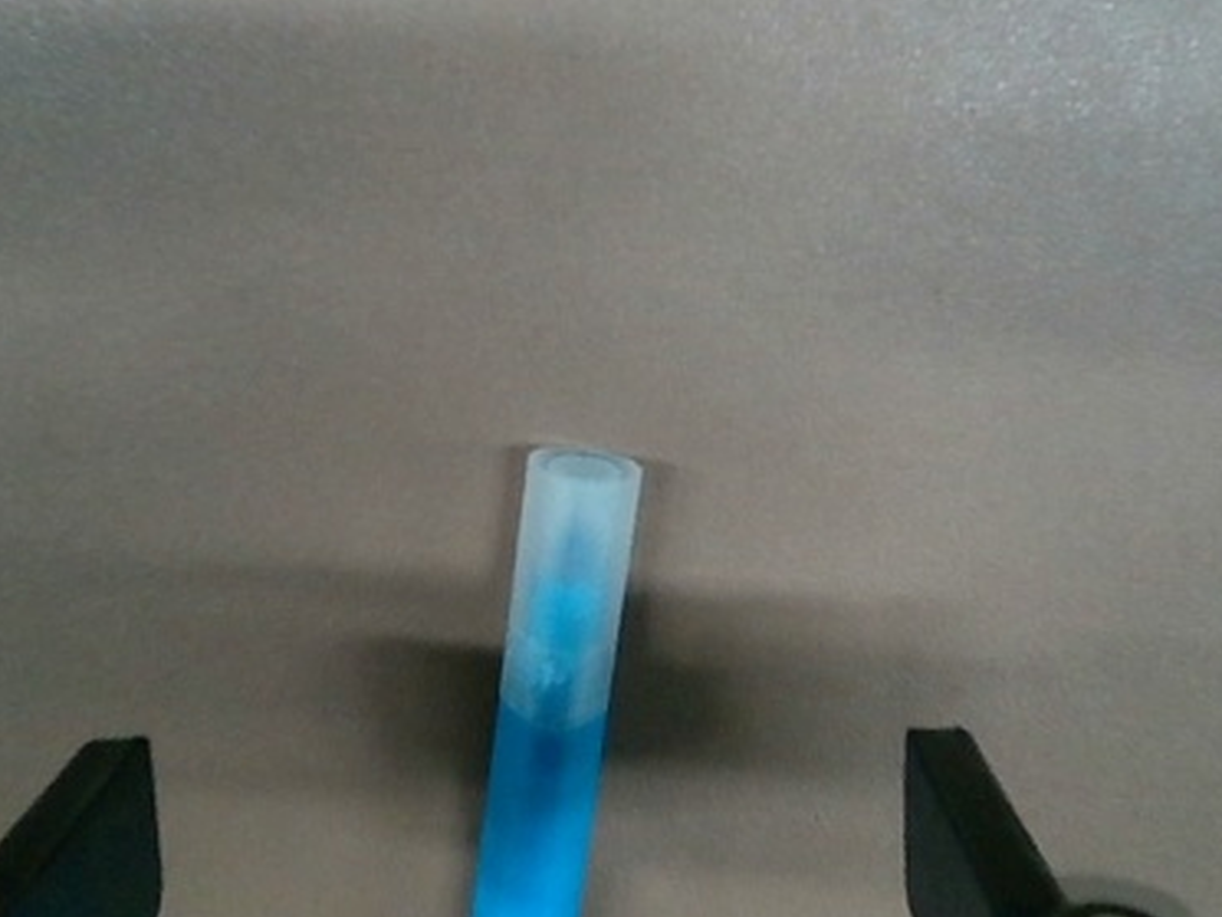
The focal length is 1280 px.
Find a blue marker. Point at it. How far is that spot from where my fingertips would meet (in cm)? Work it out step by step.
Where the fingertips would meet: pixel (531, 754), depth ≈ 16.4 cm
Blue marker: pixel (560, 629), depth ≈ 17.1 cm
Ahead = object depth − fingertip depth = 17.1 − 16.4 = 0.7 cm
Right of the fingertips ≈ 0.3 cm
Down from the fingertips ≈ -1.4 cm
Total distance = √(ahead² + right² + down²) = √(0.7² + 0.3² + (-1.4)²) = 1.6 cm
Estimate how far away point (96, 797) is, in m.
0.133
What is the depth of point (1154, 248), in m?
0.168
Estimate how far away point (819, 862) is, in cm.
18.7
